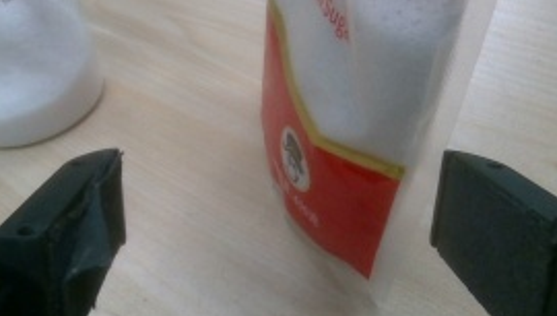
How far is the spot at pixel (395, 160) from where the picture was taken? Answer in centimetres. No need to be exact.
12
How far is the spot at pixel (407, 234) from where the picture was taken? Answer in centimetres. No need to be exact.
17
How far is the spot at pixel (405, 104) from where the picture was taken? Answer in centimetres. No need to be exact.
11
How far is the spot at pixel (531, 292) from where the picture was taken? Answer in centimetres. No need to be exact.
8
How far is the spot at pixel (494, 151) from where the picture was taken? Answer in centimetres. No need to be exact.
21
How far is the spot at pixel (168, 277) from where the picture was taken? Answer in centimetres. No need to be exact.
16
